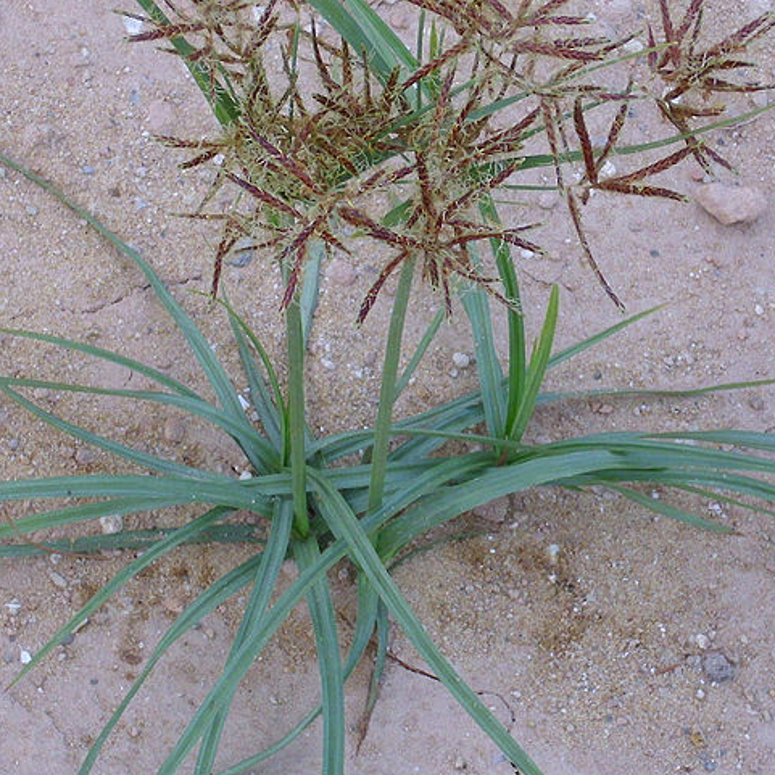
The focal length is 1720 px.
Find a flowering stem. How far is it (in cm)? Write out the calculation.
Pixel: (387, 385)
Edge pixels: (374, 537), (410, 256)
Size in pixels = sqrt((410 - 374)**2 + (537 - 256)**2) = 283 px
True size ~ 6.8 cm
Depth = focal length * true size / size in pixels = 1720 * 6.8 / 283 = 41.3 cm
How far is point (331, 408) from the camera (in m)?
0.542
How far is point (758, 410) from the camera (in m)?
0.549
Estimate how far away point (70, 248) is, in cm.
56.4
